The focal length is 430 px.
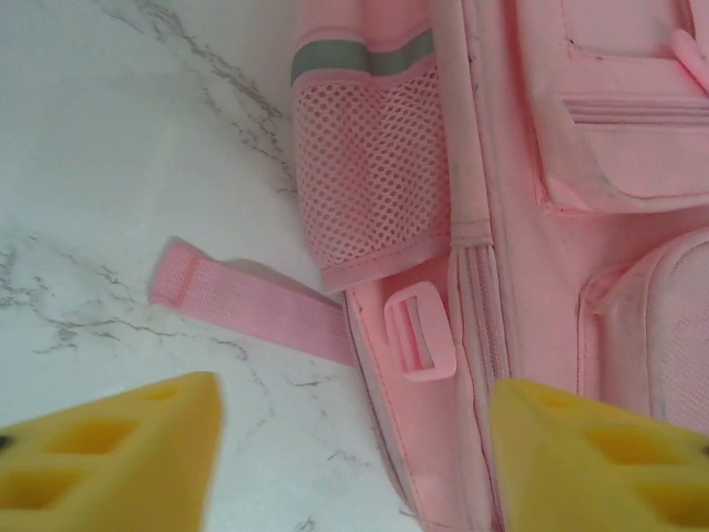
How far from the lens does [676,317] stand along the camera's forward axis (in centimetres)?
14.6

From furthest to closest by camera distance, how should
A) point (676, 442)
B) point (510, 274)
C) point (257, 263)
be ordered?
point (257, 263)
point (510, 274)
point (676, 442)

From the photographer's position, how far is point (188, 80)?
184mm

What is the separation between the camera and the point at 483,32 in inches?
5.50

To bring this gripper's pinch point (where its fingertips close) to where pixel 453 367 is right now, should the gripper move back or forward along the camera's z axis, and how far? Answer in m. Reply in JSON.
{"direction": "forward", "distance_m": 0.053}

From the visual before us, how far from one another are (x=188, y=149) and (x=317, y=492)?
0.172m

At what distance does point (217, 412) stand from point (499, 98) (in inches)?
5.02

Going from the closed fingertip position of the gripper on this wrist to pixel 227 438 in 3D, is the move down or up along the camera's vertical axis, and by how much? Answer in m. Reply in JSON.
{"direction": "down", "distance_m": 0.048}

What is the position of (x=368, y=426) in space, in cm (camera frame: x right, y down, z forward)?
(0.8, 8.3, 22.3)

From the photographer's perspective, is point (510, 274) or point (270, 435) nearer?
point (510, 274)

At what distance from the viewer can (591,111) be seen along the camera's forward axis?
15.1cm

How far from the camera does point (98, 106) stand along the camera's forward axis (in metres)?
0.169

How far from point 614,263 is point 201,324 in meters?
0.168

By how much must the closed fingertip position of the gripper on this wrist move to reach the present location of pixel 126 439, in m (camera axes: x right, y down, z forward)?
(-0.036, -0.003, -0.029)

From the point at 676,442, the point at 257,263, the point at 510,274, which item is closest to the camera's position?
the point at 676,442

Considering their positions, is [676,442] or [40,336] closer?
[676,442]

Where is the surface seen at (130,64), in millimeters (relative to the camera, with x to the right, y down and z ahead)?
(-90, -82, 174)

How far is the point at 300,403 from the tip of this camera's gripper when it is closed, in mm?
120

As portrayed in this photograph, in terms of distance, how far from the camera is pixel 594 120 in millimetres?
150

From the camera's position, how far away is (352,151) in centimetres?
15.3

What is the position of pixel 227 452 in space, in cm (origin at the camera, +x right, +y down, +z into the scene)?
(-5.6, 8.4, 19.2)

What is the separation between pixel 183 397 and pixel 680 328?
160 millimetres

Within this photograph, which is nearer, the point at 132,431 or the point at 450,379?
the point at 132,431

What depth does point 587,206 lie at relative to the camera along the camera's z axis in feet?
0.491

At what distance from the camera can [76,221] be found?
0.546ft

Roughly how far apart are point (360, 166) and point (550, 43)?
0.081 meters

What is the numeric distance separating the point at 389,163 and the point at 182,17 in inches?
4.50
